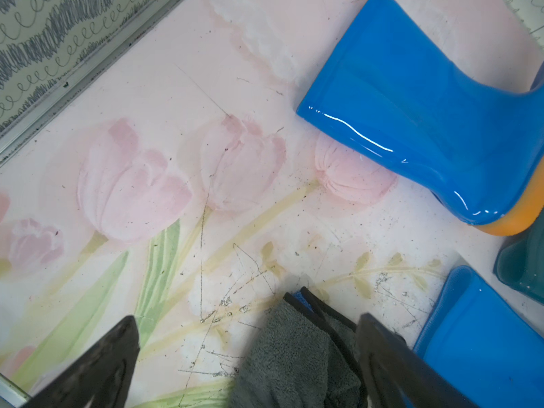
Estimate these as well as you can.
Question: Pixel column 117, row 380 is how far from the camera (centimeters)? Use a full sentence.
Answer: Measured from the camera, pixel column 117, row 380 is 7.8 centimeters away.

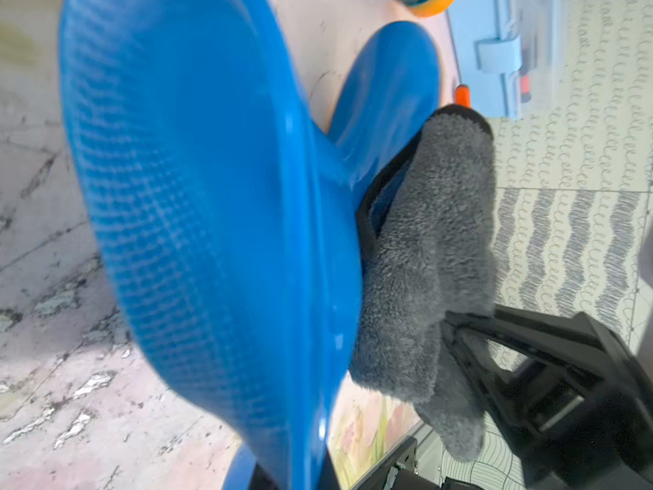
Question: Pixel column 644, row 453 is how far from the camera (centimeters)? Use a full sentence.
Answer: Measured from the camera, pixel column 644, row 453 is 17.4 centimeters away.

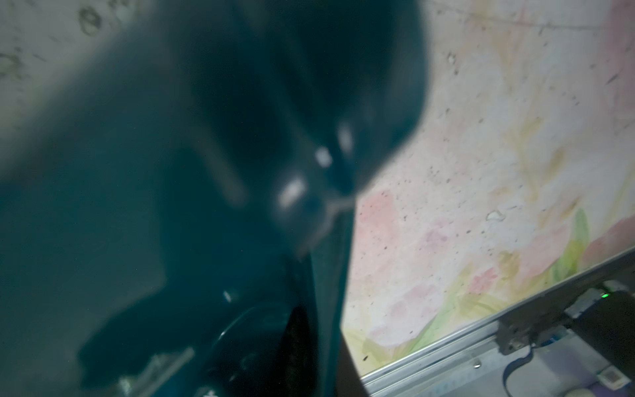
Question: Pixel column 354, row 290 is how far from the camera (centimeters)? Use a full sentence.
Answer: Measured from the camera, pixel column 354, row 290 is 15.6 centimeters away.

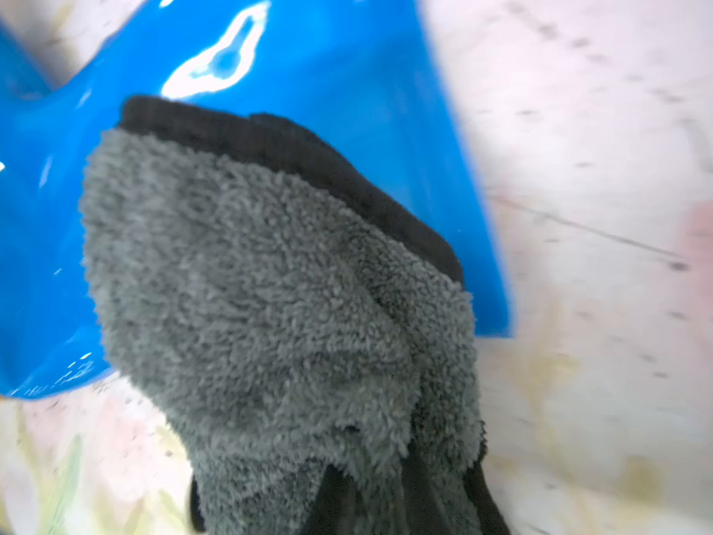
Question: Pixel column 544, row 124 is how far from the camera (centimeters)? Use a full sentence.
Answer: Measured from the camera, pixel column 544, row 124 is 10.1 centimeters away.

